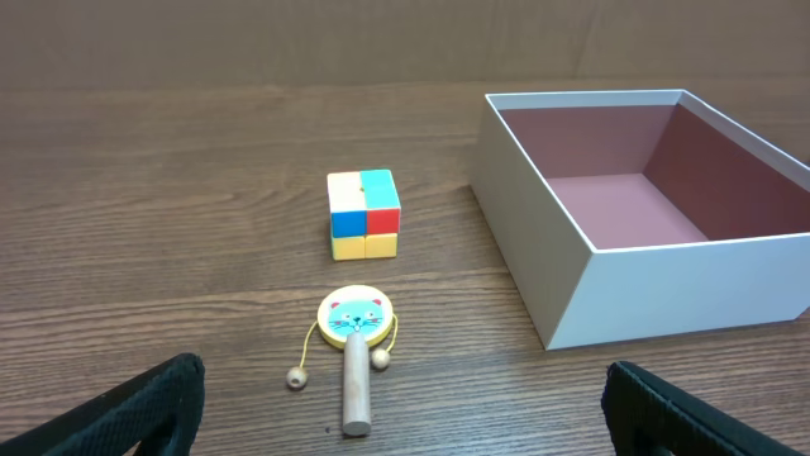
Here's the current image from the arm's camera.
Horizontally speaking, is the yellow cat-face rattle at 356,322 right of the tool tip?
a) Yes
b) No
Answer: b
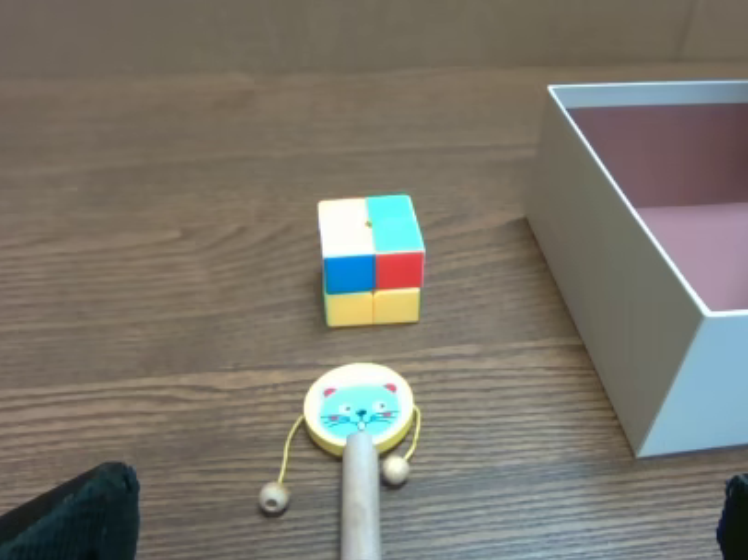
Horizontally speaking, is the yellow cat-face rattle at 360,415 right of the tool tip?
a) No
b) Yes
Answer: a
